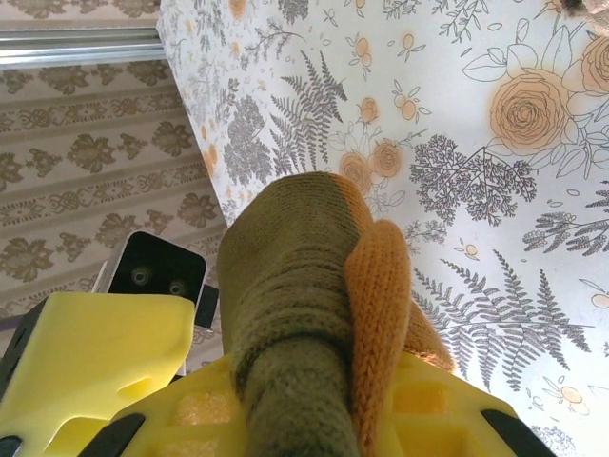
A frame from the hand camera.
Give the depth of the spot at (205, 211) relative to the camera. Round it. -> 69 cm.
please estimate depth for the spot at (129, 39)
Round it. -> 65 cm.
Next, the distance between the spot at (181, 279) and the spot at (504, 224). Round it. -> 19 cm.
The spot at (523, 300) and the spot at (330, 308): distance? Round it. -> 20 cm.
